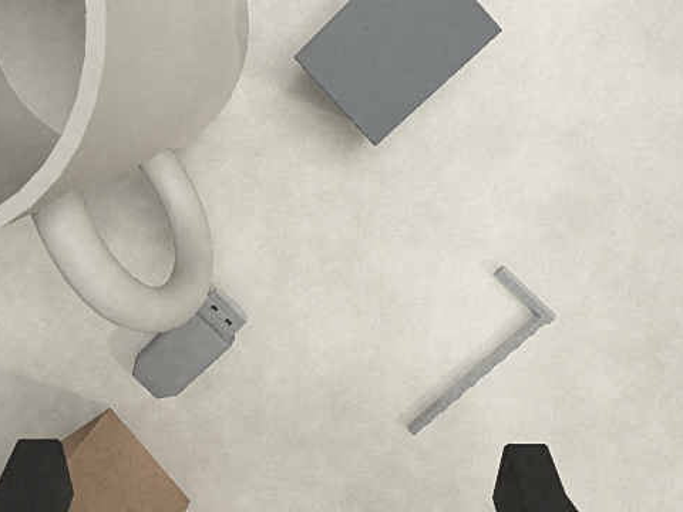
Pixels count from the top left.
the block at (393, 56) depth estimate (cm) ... 16.7
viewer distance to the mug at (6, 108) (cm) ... 19.5
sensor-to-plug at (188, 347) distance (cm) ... 21.7
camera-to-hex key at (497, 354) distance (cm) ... 21.5
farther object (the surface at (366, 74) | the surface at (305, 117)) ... surface at (305, 117)
